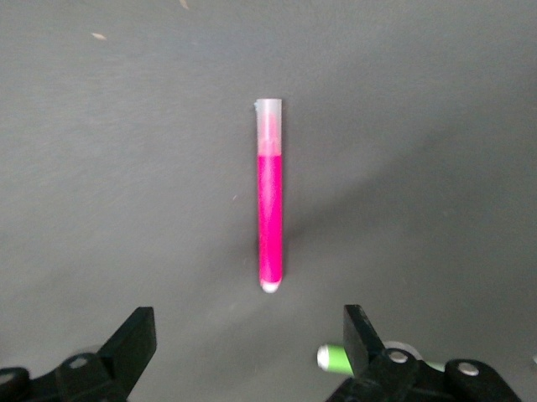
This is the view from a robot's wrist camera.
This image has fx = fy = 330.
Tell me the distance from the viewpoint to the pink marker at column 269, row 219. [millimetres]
roughly 223mm

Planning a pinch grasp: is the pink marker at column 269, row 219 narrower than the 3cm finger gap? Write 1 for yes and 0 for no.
1

